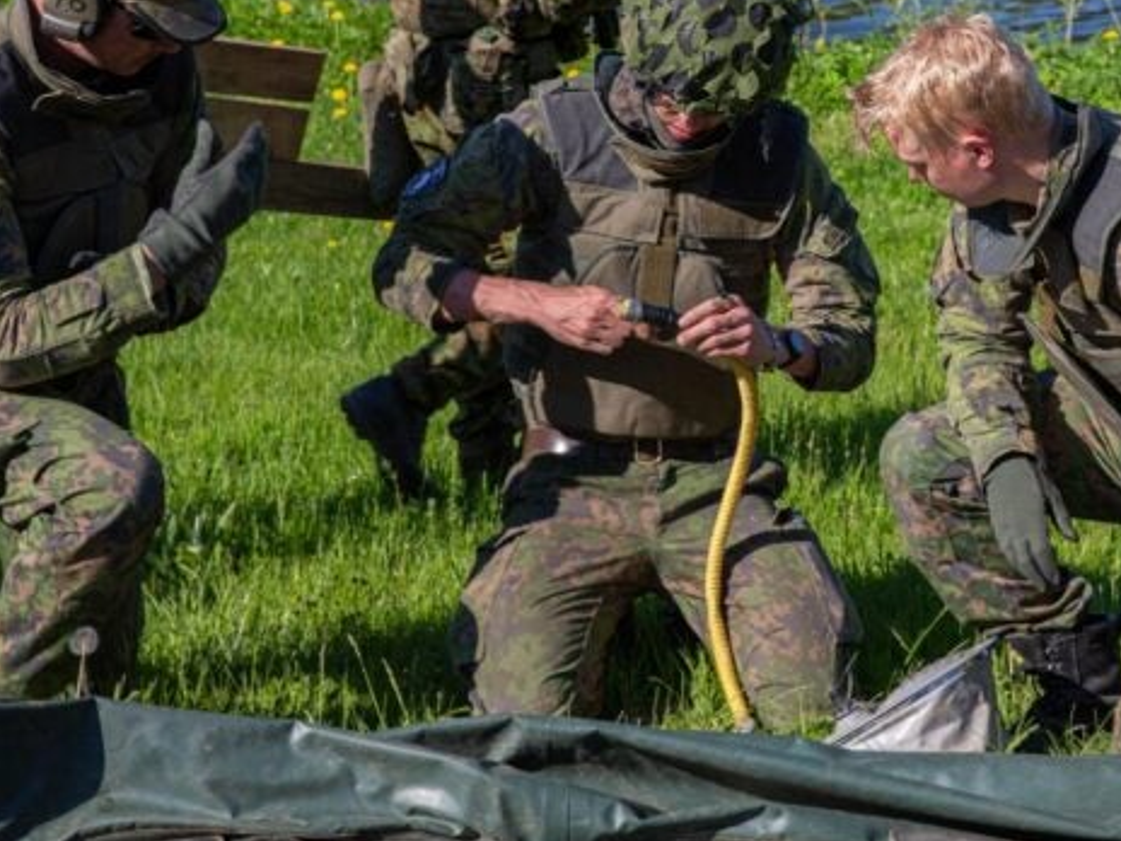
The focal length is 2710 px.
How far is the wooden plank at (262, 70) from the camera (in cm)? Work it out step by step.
Edge pixels: (201, 62), (321, 76)
True span ≈ 31.5 cm
Apparent span = sqrt((321 - 201)^2 + (76 - 62)^2) = 121 px
Distance from the camera = focal length * true span / apparent span = 2710 * 31.5 / 121 = 705.5 cm
